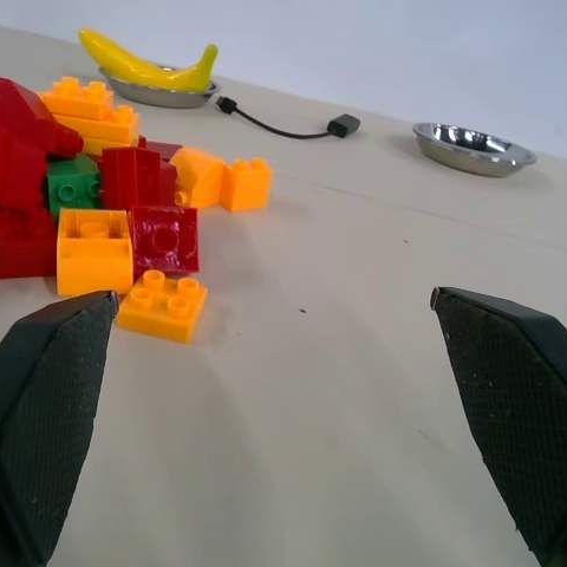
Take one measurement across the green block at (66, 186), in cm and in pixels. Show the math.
True size ≈ 2.6 cm
Opposite edges: (47, 191), (100, 179)
Size in pixels = √((100 − 47)² + (191 − 179)²) = 54 px
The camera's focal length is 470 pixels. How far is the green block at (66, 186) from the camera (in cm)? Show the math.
Distance = focal length × true size / size in pixels = 470 × 2.6 / 54 = 22.6 cm
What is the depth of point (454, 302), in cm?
9.6
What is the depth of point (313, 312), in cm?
23.4
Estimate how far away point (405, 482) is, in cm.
15.5
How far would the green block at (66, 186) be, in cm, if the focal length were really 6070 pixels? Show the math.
Distance = focal length × true size / size in pixels = 6070 × 2.6 / 54 = 292.3 cm
